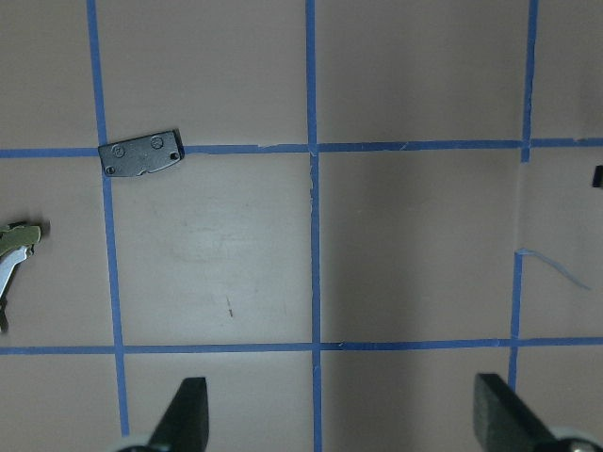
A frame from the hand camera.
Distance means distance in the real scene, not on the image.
pixel x=148, y=267 → pixel x=366, y=422 length: 13 inches
depth at pixel x=148, y=267: 21 inches
pixel x=261, y=246 / pixel x=369, y=313 distance: 6 inches
lens-to-pixel x=49, y=329 distance: 21 inches
range to pixel x=369, y=313: 21 inches
